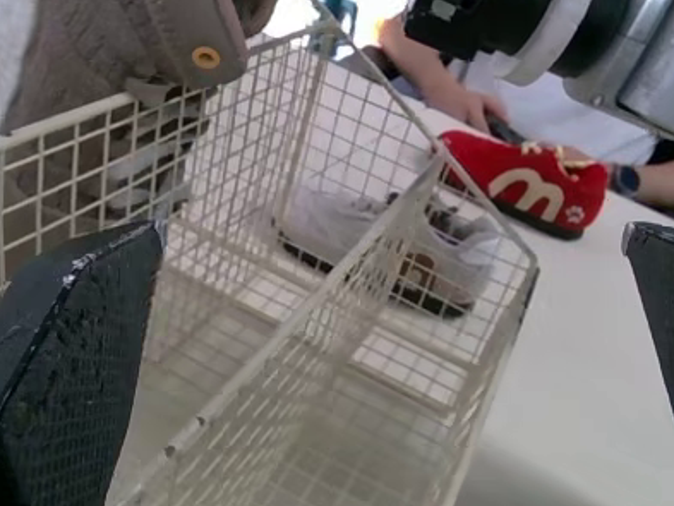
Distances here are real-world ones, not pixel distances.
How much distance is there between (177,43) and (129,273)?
11.6 centimetres

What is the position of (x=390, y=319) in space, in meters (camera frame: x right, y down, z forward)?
(0.035, 0.043, 0.452)

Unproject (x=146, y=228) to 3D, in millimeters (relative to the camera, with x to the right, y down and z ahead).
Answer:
(-27, -4, 96)

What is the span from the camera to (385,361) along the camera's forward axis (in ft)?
1.37

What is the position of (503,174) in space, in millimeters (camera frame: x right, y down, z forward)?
(153, -73, 619)

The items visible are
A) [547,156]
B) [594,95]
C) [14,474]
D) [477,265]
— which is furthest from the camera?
[547,156]

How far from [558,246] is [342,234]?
248 millimetres

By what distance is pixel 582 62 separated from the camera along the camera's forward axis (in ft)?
0.75

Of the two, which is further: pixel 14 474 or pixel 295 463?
pixel 295 463

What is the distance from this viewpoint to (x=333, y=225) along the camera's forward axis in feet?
1.52

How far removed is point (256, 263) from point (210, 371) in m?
0.09

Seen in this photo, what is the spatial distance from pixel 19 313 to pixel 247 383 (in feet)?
0.39

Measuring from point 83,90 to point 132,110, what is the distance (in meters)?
0.02

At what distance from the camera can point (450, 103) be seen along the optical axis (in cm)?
96.2

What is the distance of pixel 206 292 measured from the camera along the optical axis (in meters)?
0.42

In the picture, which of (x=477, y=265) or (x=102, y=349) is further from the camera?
(x=477, y=265)

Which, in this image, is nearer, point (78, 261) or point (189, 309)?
point (78, 261)

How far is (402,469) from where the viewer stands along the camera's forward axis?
35.7 cm

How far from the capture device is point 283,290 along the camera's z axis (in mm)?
440

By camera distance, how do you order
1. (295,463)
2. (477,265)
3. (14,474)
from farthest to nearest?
(477,265) → (295,463) → (14,474)

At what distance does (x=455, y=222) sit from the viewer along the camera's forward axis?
0.46 metres

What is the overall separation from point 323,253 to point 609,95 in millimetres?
263

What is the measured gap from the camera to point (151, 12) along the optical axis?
7.08 inches
